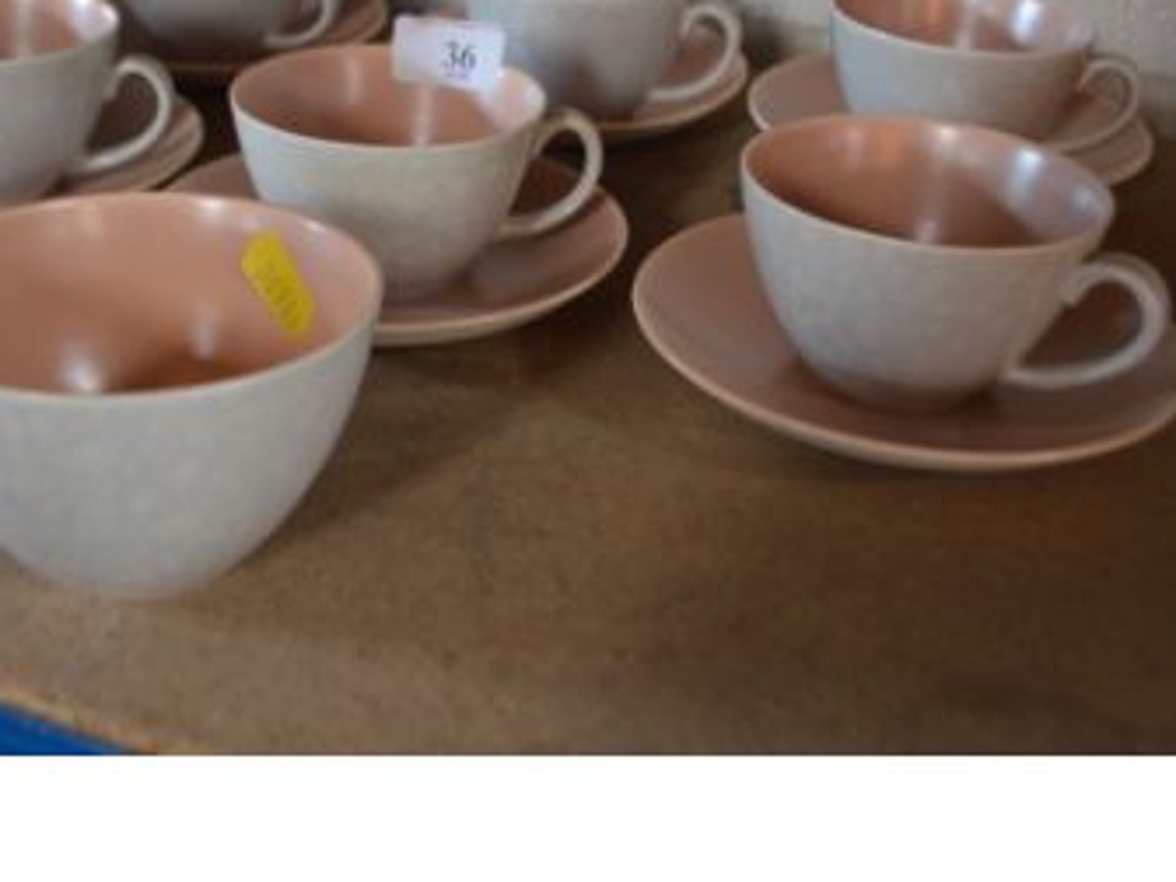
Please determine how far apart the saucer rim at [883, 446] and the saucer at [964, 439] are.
3.1 cm.
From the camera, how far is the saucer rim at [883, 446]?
58.7 cm.
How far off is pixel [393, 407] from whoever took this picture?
64.1 cm.
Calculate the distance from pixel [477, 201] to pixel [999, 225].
14.8 cm.
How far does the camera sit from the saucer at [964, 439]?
60.5 cm.
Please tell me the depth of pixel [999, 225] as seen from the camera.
65.5 cm.
